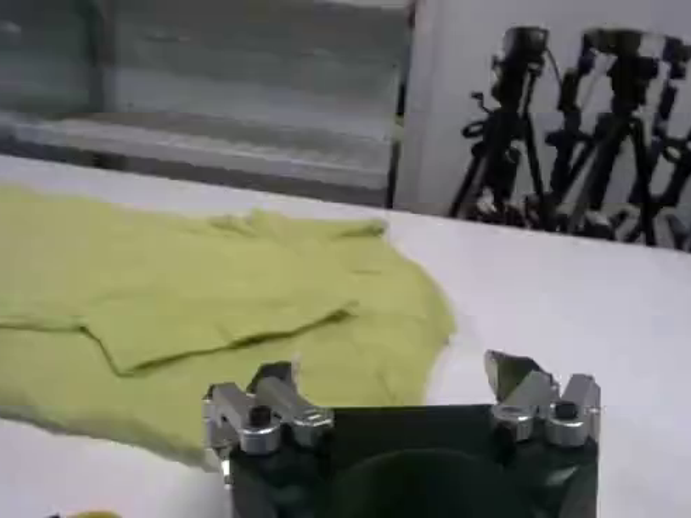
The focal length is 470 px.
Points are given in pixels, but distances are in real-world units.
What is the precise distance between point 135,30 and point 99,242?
1.198 meters

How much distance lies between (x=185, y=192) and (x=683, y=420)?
0.557 metres

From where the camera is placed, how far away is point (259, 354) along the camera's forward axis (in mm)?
305

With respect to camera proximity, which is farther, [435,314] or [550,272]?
[550,272]

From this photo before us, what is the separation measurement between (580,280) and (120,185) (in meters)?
0.547

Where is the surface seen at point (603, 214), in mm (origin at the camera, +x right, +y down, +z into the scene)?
(694, -119, 1197)

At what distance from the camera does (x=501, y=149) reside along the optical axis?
3.234ft

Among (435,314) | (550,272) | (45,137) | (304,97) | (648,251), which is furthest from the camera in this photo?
(304,97)

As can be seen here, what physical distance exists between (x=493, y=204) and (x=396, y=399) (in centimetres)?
84.4

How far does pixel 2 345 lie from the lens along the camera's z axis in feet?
0.970

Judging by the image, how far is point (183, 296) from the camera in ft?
1.194

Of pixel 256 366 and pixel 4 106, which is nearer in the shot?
pixel 256 366

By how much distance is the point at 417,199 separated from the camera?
146.8 cm

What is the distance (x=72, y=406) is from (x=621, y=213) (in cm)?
131.9

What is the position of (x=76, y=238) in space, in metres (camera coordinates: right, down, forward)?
(-0.245, -0.018, 0.448)

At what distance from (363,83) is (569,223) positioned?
67.5 cm

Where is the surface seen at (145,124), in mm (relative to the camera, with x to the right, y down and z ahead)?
(-525, -354, 1286)

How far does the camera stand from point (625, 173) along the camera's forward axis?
1.184 meters

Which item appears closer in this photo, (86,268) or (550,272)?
(86,268)

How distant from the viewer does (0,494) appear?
204 millimetres

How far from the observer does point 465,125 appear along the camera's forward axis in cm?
137.4

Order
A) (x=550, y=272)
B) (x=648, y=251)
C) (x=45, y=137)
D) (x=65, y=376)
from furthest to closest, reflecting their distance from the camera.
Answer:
(x=45, y=137), (x=648, y=251), (x=550, y=272), (x=65, y=376)

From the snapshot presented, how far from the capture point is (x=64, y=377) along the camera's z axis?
0.271 meters
